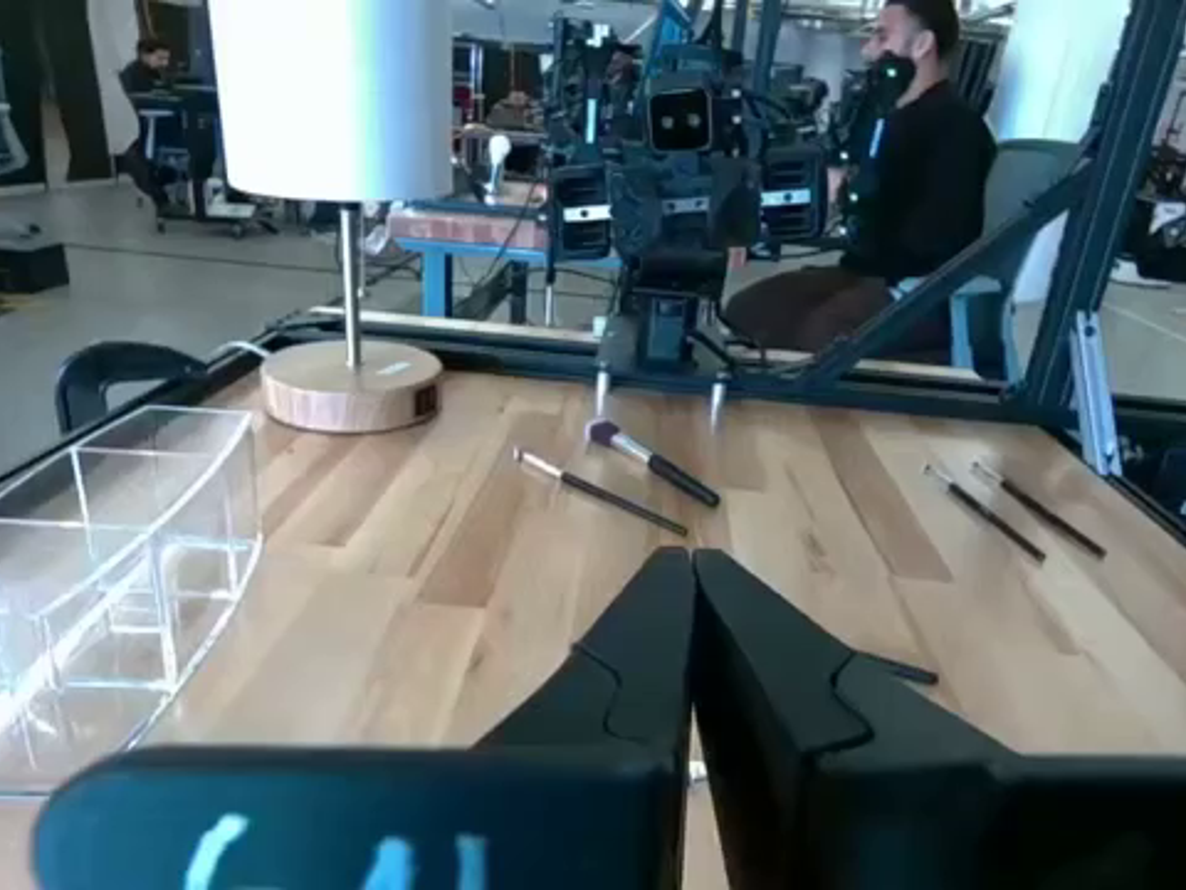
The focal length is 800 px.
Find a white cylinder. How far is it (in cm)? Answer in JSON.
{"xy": [334, 65], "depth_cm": 50.9}
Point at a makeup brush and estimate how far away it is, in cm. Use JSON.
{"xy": [604, 431], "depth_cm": 63.2}
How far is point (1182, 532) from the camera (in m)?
0.554
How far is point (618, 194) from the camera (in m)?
0.549
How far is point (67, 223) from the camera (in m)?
4.462
